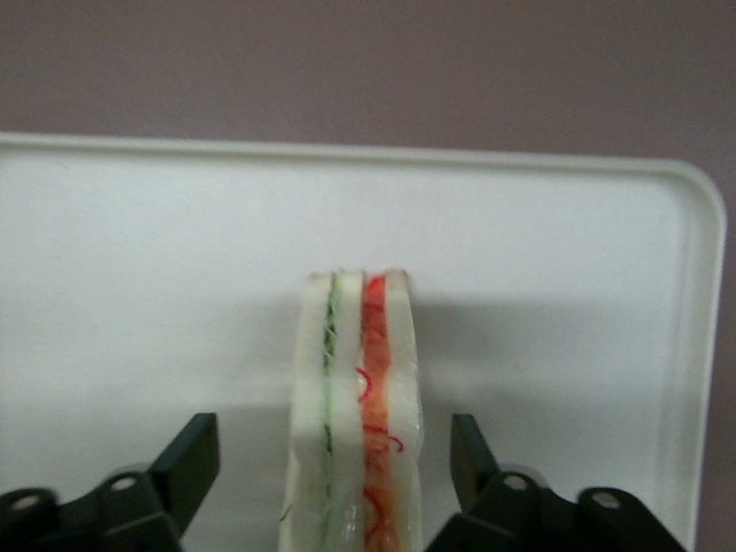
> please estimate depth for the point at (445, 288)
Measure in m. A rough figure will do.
Close to 0.22 metres.
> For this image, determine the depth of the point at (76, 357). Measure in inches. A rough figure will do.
Roughly 8 inches.
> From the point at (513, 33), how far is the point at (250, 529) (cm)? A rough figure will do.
~28 centimetres
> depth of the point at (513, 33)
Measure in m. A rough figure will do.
Close to 0.21 metres.
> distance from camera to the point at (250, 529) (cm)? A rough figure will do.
I'd say 23 centimetres.
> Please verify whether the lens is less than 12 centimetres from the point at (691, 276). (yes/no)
No
